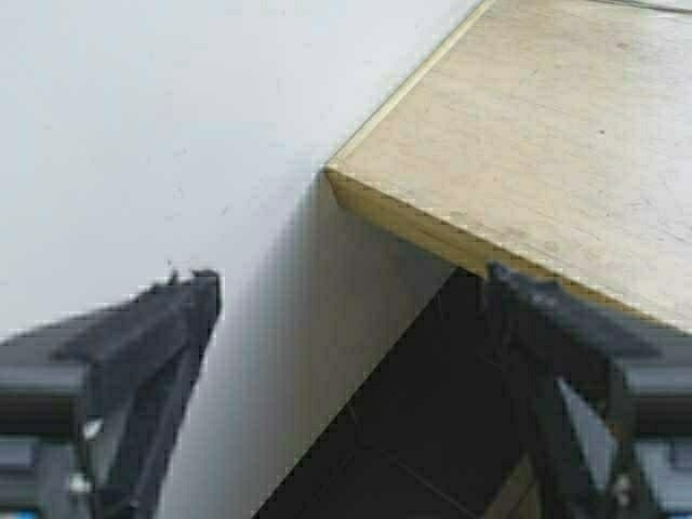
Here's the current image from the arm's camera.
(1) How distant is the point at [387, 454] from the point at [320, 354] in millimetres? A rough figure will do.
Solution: 382
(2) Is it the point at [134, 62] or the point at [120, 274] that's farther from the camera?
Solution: point at [120, 274]
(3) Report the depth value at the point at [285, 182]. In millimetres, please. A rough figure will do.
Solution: 774
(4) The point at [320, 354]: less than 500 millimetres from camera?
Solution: No.
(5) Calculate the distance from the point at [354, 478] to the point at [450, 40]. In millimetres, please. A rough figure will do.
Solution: 808
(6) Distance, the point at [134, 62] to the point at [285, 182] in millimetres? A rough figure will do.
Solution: 249
